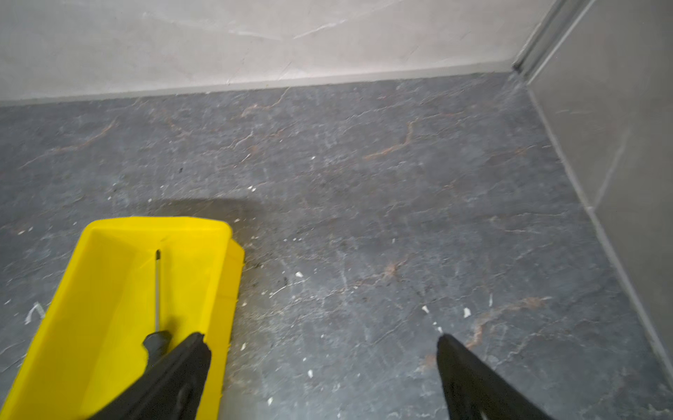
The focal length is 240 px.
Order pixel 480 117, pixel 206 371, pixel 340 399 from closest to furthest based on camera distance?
pixel 206 371 < pixel 340 399 < pixel 480 117

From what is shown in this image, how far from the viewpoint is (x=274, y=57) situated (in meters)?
0.435

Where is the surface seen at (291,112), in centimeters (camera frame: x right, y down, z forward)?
(-6.9, -16.5, 43.0)

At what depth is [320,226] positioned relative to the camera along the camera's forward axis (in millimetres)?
338

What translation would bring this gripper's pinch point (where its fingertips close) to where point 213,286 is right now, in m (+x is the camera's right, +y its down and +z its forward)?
(-0.119, 0.023, 0.146)

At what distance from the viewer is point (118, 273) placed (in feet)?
0.998

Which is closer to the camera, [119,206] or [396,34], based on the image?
[119,206]

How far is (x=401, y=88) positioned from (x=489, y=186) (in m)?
0.225

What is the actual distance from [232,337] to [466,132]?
1.465 feet

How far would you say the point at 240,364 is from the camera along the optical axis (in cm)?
27.6

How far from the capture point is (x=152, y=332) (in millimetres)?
290

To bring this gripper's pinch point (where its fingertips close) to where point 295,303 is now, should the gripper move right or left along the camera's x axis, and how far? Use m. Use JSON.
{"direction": "left", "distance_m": 0.043}

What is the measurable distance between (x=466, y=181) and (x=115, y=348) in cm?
50.9

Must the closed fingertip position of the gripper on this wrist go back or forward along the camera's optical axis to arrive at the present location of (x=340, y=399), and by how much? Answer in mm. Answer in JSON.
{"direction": "forward", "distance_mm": 162}

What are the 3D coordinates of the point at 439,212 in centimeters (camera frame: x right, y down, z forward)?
(15.8, 0.3, 33.6)

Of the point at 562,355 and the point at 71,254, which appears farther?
the point at 71,254

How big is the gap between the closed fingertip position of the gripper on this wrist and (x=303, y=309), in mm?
214

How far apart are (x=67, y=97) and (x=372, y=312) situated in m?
0.704

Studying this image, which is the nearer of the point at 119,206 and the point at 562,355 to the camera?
the point at 562,355

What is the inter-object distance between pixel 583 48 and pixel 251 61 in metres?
0.541

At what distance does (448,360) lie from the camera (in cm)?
8.6

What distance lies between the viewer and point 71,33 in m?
0.408

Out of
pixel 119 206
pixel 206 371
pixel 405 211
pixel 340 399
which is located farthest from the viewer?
pixel 119 206

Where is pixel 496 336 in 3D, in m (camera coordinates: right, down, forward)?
(0.194, 0.137, 0.272)

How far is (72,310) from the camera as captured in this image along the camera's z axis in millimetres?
254

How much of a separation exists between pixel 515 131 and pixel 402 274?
0.298 m

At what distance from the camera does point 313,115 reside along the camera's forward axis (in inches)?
16.68
